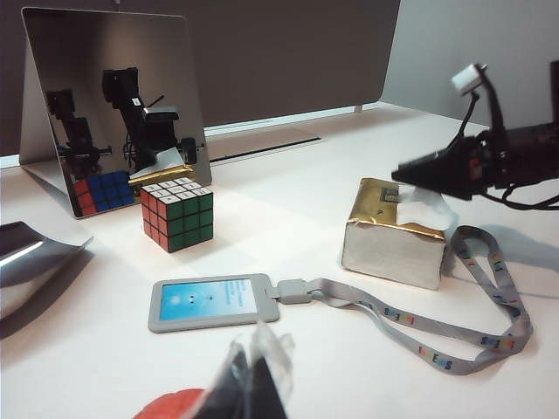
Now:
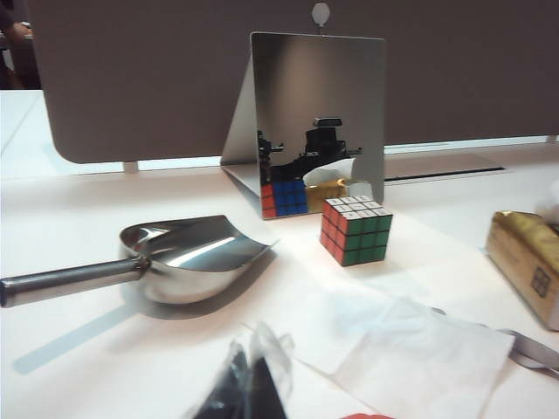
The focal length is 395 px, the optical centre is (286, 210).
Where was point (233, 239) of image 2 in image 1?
[38, 246]
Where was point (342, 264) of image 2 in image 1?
[169, 251]
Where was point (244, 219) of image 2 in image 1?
[53, 222]
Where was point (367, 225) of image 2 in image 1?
[188, 207]
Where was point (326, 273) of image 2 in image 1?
[151, 263]
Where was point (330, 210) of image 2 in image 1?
[148, 197]
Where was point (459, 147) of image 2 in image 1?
[283, 122]
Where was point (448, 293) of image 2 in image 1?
[271, 258]
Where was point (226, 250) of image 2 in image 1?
[28, 259]
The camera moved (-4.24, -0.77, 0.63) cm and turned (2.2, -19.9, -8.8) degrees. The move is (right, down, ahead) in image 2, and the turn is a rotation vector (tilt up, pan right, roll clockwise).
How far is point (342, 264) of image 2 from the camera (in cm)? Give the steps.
Match in image 1: (169, 251)
Lens distortion: small
Corrected for the turn = (169, 251) rotated by (-2.2, 19.9, 8.8) degrees = (303, 257)
Parallax in x = 303 − 342 = -39 px
Pixels from centre = 303 − 286 = 17 px
Depth = (focal length × move right − pixels from centre × move ahead) / parallax = (395 × (-4.24) − 17 × 0.63) / (-39) = (-1674.8 − 10.71) / (-39) = -1685.51 / (-39) = 43.2 cm
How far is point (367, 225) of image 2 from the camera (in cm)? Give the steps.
Match in image 1: (188, 207)
Lens distortion: small
Corrected for the turn = (188, 207) rotated by (-2.2, 19.9, 8.8) degrees = (327, 218)
Parallax in x = 327 − 367 = -40 px
Pixels from centre = 327 − 286 = 41 px
Depth = (focal length × move right − pixels from centre × move ahead) / parallax = (395 × (-4.24) − 41 × 0.63) / (-40) = (-1674.8 − 25.83) / (-40) = -1700.63 / (-40) = 42.5 cm
